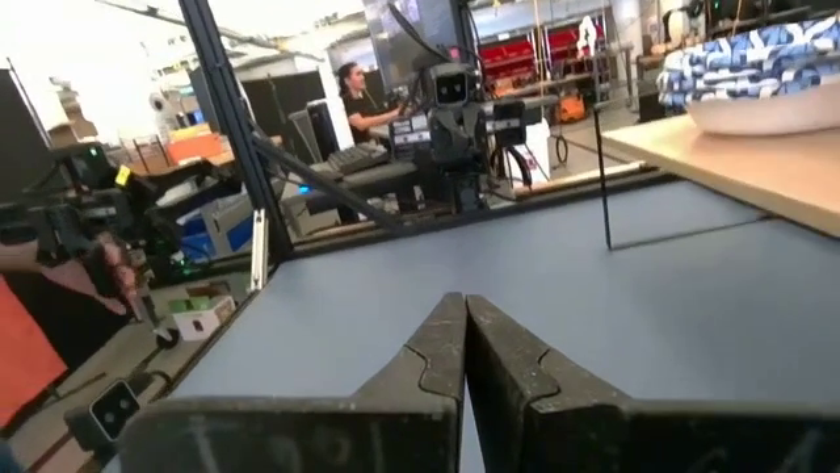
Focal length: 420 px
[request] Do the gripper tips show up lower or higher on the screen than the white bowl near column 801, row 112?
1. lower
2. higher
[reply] 1
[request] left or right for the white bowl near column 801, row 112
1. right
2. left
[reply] 1
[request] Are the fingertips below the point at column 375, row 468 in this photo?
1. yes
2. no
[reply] 2
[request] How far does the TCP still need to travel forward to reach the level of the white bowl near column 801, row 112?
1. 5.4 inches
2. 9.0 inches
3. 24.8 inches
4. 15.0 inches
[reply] 2
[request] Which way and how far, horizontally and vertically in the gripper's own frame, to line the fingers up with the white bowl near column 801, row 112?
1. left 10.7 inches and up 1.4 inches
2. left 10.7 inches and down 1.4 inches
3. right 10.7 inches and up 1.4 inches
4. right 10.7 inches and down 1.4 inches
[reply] 3
